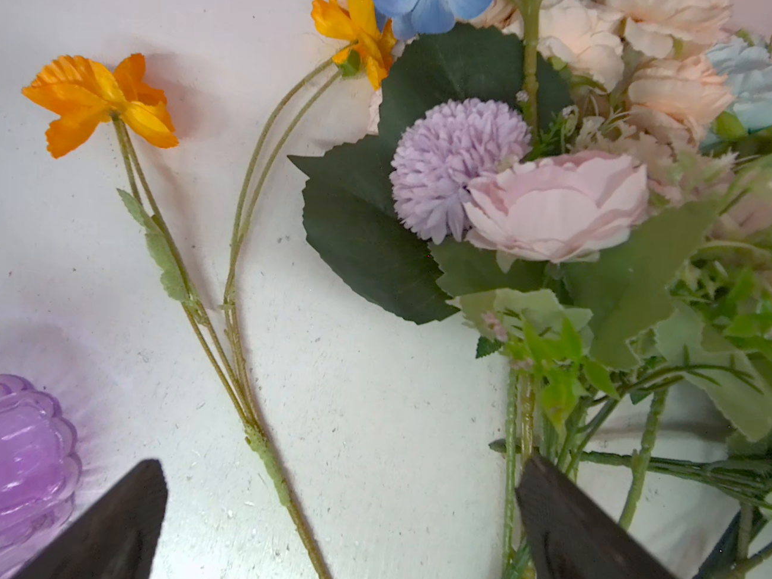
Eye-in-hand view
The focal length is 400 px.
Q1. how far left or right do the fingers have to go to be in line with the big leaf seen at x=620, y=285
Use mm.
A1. 94 millimetres to the right

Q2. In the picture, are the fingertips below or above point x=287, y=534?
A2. above

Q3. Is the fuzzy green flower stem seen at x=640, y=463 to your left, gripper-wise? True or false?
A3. false

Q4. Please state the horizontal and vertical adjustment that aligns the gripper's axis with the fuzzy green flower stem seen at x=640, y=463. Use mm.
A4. 160 millimetres to the right, then 100 millimetres down

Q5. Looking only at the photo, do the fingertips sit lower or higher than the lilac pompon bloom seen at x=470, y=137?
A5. lower

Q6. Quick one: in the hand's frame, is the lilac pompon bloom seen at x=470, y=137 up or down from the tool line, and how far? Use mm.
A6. 54 millimetres up

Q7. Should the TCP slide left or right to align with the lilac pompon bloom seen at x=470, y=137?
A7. right

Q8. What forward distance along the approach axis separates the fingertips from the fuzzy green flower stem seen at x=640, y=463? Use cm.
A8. ~7.8 centimetres

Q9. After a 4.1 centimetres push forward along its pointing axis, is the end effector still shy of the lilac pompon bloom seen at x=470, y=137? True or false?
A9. true

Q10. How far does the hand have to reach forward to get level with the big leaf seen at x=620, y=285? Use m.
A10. ~0.050 metres

